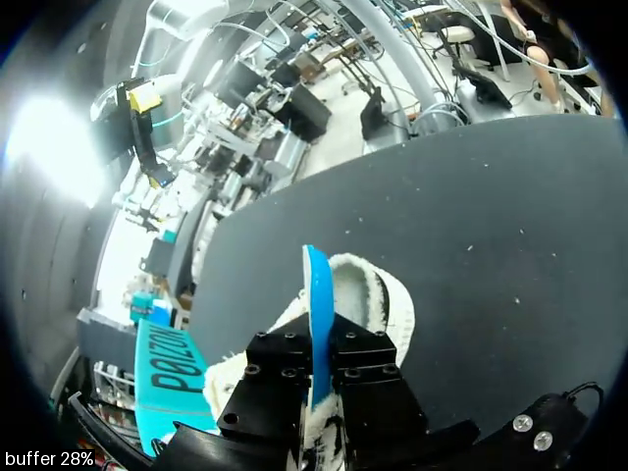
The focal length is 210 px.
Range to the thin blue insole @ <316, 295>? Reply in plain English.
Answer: It's 10 cm away.
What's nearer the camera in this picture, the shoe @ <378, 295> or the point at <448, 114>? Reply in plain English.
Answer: the shoe @ <378, 295>
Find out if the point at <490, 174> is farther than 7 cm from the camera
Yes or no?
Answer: yes
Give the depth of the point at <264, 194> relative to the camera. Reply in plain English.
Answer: It's roughly 214 cm from the lens.
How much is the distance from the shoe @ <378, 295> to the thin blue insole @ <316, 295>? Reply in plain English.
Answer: 4 cm
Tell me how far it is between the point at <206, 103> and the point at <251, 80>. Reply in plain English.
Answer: 50 cm or so.
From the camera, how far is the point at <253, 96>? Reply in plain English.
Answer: I'd estimate 176 cm.
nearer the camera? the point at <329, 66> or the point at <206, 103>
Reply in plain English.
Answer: It looks like the point at <206, 103> is nearer.
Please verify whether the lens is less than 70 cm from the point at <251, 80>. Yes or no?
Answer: no
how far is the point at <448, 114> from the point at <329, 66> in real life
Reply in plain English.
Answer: I'd say 421 cm.
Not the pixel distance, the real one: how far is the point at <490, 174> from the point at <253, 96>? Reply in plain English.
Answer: About 238 cm apart.
